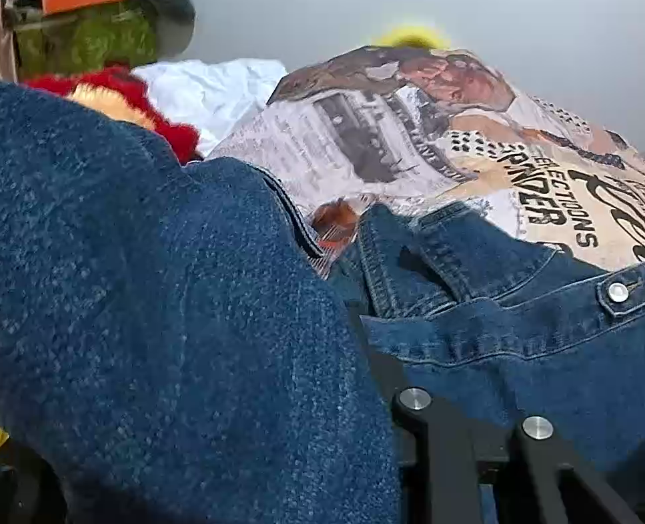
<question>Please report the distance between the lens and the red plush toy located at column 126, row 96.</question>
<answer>17.3 inches</answer>
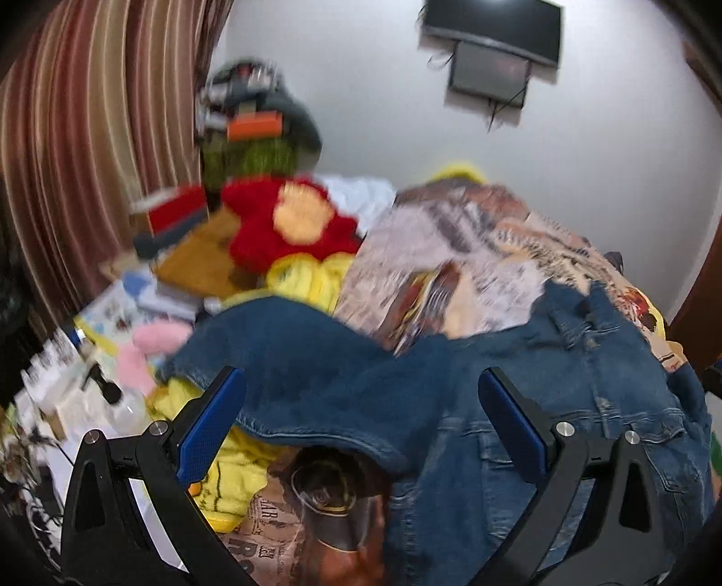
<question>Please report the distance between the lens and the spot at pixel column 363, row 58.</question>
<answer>45.2 inches</answer>
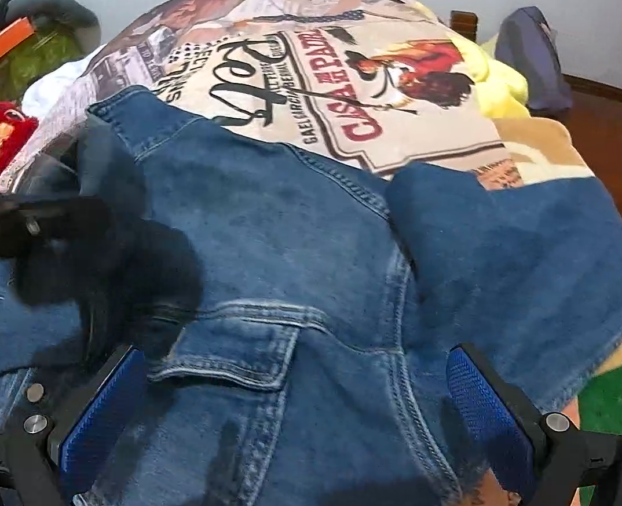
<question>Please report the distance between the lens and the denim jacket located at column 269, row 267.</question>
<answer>9.2 inches</answer>
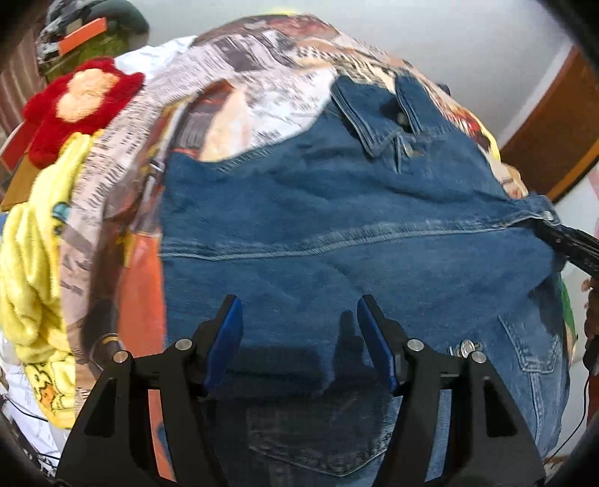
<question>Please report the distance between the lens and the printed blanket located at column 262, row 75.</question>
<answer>12.4 inches</answer>
